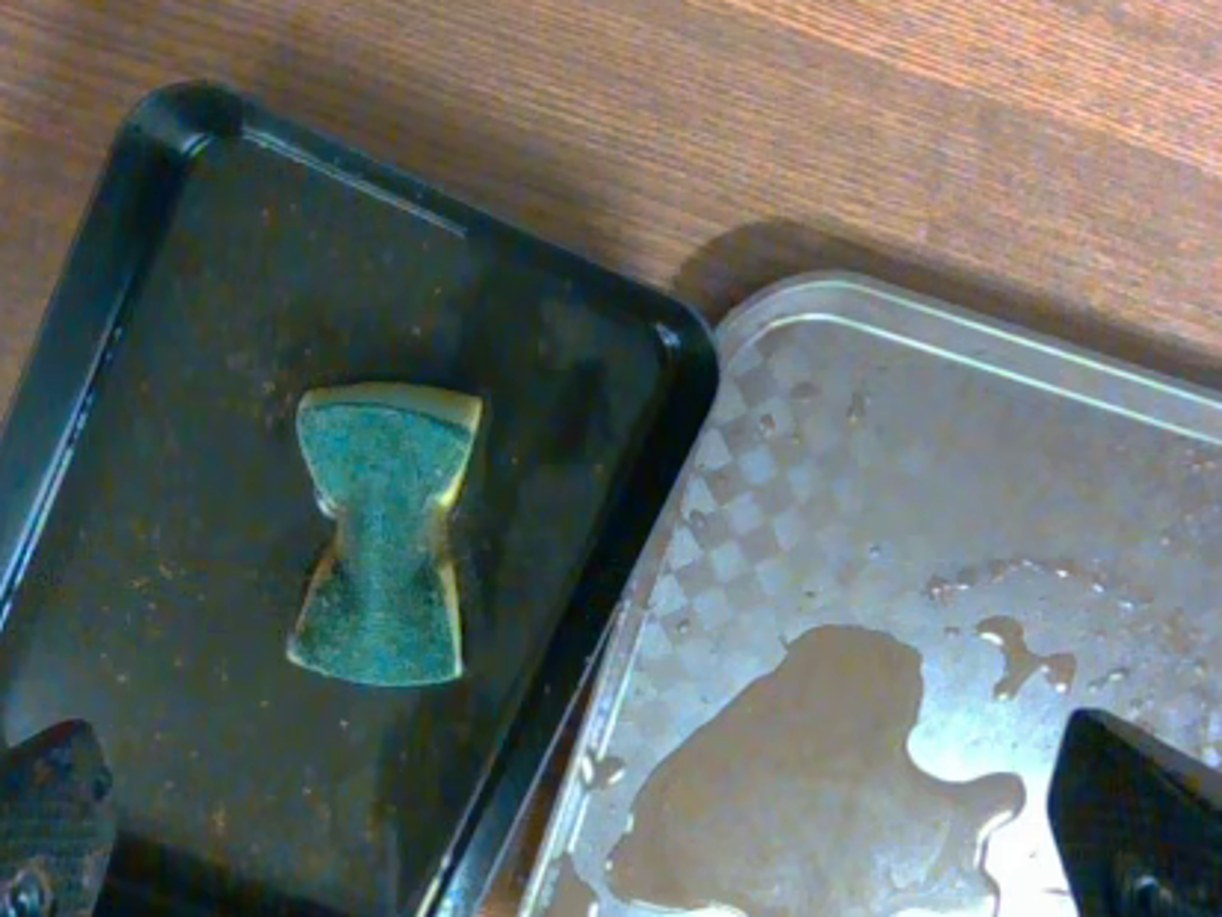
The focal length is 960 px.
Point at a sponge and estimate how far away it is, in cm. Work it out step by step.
Position in the image: (386, 433)
Endpoints: (378, 685), (390, 386)
Size in the image = sqrt((390 - 378)**2 + (685 - 386)**2) = 299 px
Physical size ~ 9.4 cm
Depth = focal length * physical size / size in the image = 960 * 9.4 / 299 = 30.2 cm
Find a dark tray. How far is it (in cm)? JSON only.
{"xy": [279, 276], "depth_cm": 31.3}
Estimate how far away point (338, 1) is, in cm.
30.5
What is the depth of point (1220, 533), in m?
0.353
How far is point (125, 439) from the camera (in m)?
0.316
